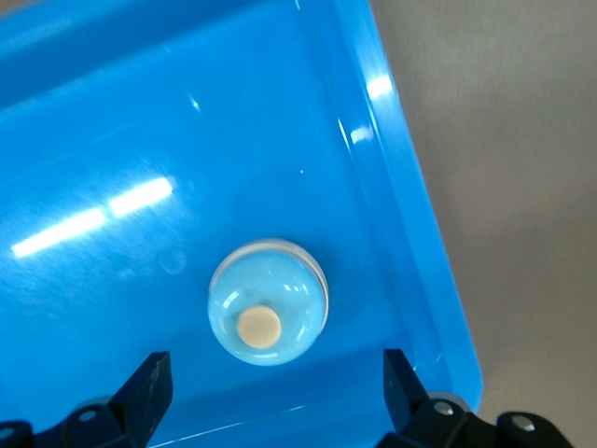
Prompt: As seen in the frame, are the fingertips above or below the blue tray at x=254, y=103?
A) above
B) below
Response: B

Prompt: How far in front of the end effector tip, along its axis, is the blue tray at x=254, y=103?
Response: 4 cm.

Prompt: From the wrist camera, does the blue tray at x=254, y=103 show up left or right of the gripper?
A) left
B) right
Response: A

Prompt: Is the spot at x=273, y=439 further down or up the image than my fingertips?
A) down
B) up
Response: A

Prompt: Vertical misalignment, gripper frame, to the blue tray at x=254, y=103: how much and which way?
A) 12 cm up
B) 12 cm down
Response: A

